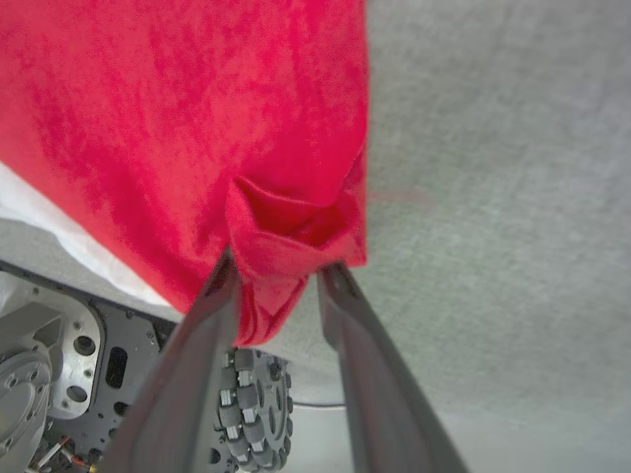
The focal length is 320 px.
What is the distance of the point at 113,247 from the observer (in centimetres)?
14.2

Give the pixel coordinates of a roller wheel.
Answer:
(251,408)

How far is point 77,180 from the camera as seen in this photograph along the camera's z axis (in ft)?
0.437

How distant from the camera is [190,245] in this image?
0.464ft

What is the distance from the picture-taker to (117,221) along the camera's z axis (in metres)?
0.139

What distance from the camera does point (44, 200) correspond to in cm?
13.9

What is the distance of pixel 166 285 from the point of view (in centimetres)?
14.5

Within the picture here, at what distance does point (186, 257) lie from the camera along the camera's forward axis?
145 mm

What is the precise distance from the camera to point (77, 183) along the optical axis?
133 mm
